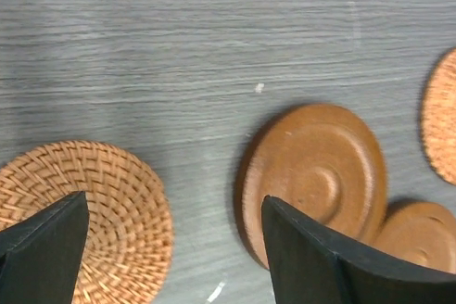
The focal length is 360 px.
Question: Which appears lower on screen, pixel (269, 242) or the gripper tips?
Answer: Pixel (269, 242).

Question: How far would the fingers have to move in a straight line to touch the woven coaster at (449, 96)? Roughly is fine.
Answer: 0.23 m.

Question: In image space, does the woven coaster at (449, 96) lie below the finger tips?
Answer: No.

